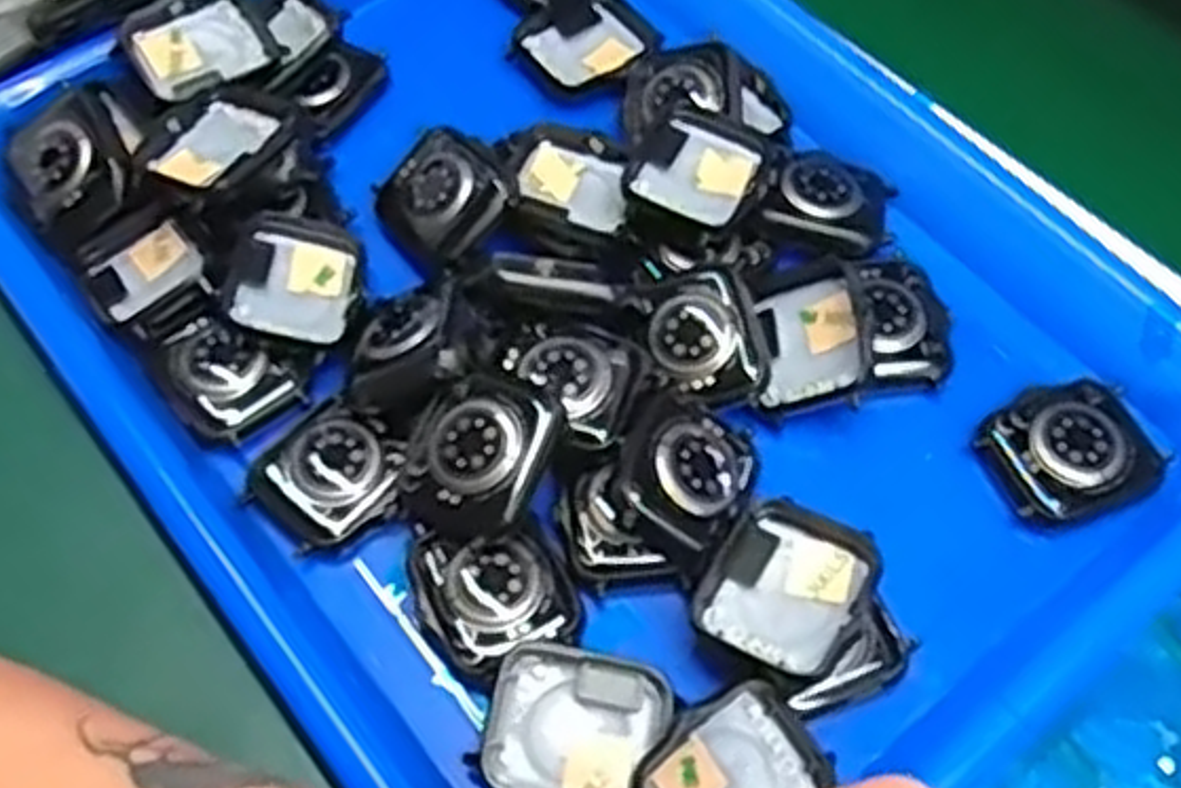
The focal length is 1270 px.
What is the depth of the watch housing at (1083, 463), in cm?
34.5
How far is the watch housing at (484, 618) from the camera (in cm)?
32.1
